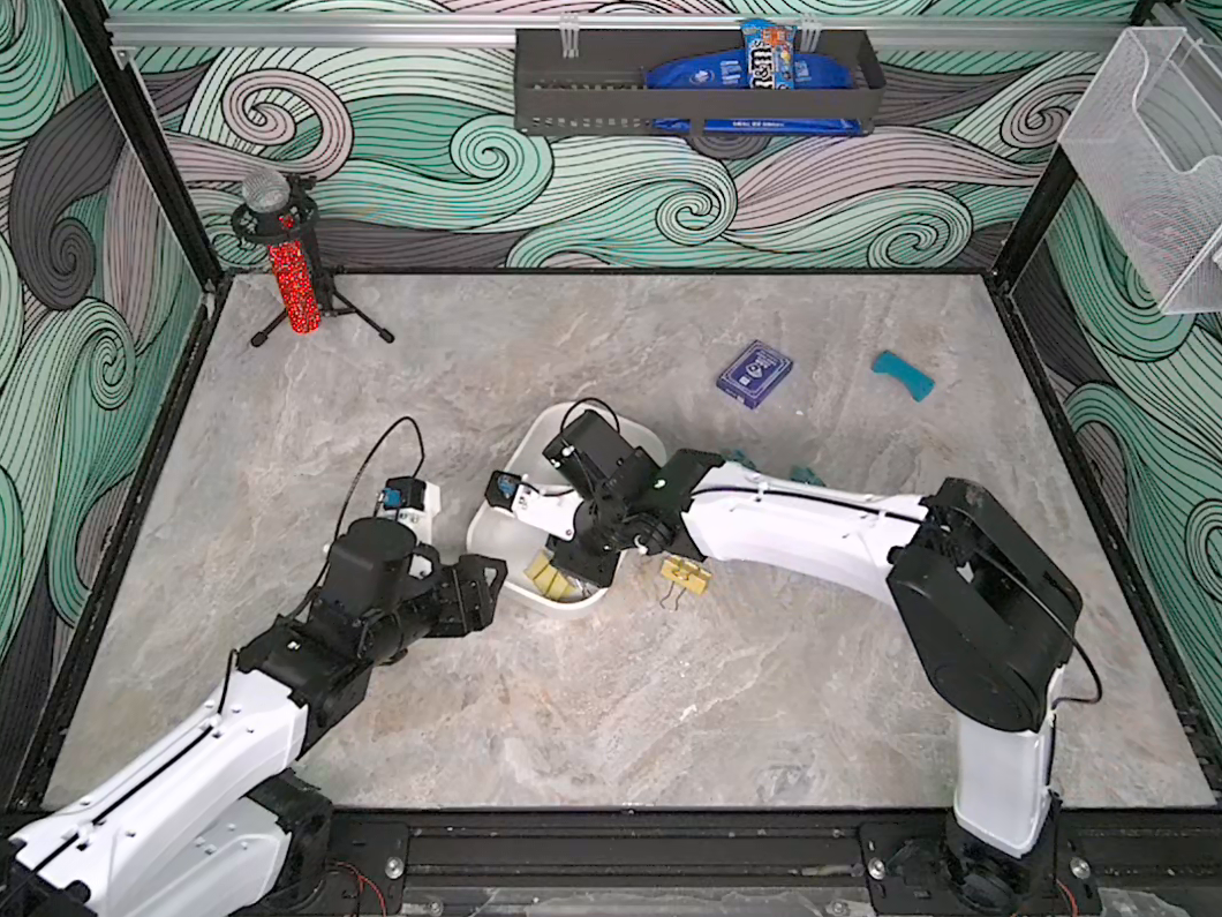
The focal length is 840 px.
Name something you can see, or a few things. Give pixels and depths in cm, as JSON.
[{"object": "black base rail", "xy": [883, 871], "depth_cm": 74.1}, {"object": "black microphone tripod stand", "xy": [294, 224], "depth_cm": 95.5}, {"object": "blue playing card box", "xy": [751, 376], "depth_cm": 109.0}, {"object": "blue package in basket", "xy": [771, 59], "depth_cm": 91.8}, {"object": "red glitter microphone", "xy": [299, 298], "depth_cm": 104.7}]
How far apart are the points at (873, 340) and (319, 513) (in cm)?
76.3
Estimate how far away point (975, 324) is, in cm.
118.5
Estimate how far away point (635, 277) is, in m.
1.245
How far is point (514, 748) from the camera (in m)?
0.821
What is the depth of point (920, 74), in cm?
103.0
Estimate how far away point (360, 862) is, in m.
0.746
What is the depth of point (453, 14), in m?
0.973
